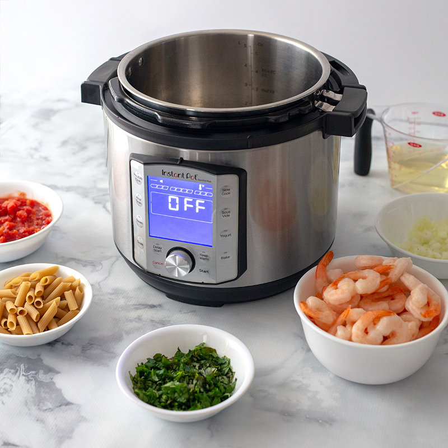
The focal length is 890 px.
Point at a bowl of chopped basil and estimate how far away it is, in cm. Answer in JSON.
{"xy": [185, 371], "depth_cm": 83.7}
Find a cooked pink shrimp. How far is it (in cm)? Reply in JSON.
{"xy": [369, 327], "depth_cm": 81.1}
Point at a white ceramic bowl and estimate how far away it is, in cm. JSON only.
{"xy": [185, 343], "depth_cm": 87.9}
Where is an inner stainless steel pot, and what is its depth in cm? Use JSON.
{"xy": [223, 71], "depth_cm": 104.5}
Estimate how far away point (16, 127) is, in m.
1.318
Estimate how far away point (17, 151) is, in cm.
125.5
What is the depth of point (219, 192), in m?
0.856
